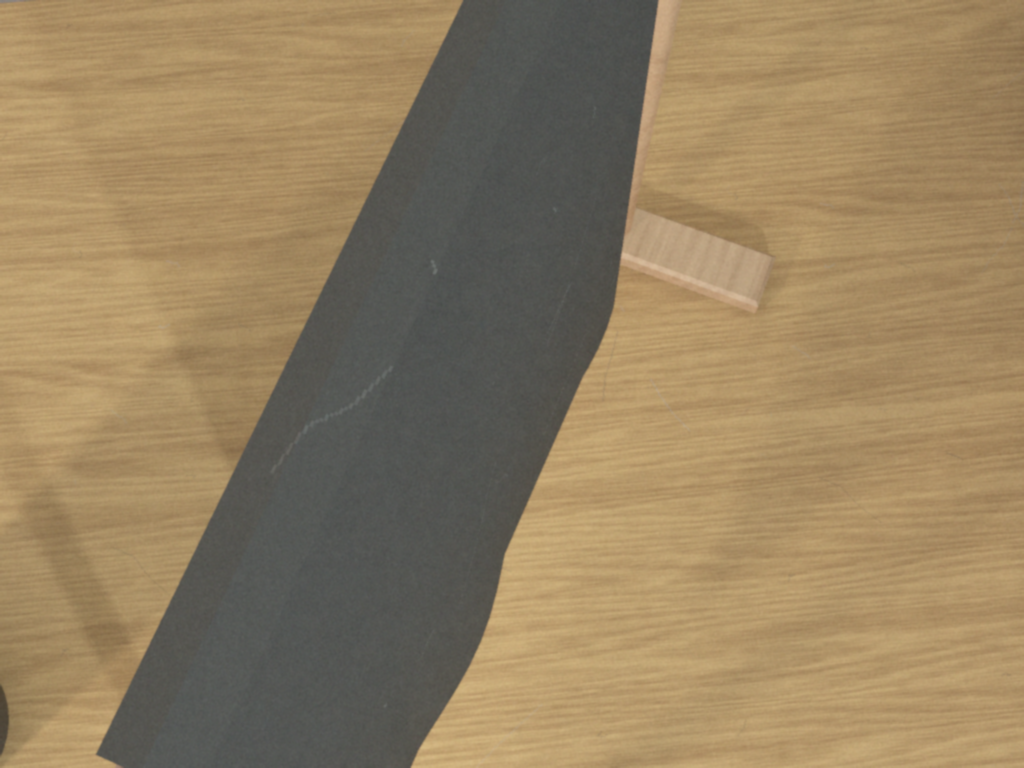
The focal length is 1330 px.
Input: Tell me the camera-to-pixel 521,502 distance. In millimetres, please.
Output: About 522 millimeters.
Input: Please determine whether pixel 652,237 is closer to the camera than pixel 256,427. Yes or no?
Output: No.
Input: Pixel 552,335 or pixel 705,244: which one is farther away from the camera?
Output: Pixel 705,244.
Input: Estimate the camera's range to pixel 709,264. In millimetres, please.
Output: About 672 millimeters.
